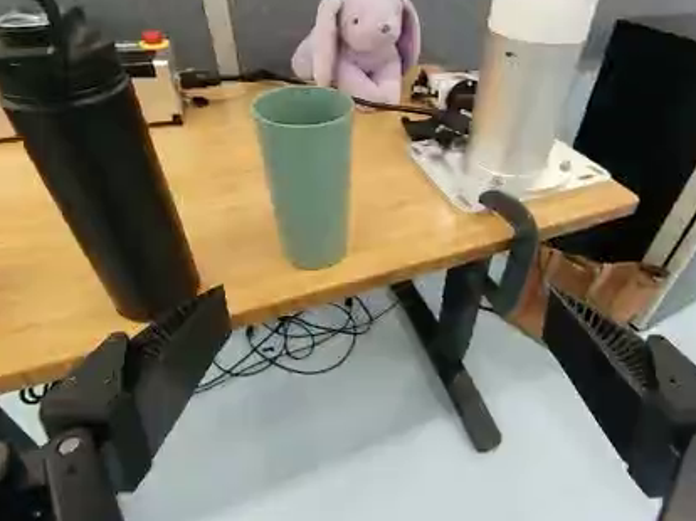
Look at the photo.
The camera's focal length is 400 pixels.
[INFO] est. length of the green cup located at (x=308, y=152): 18 cm
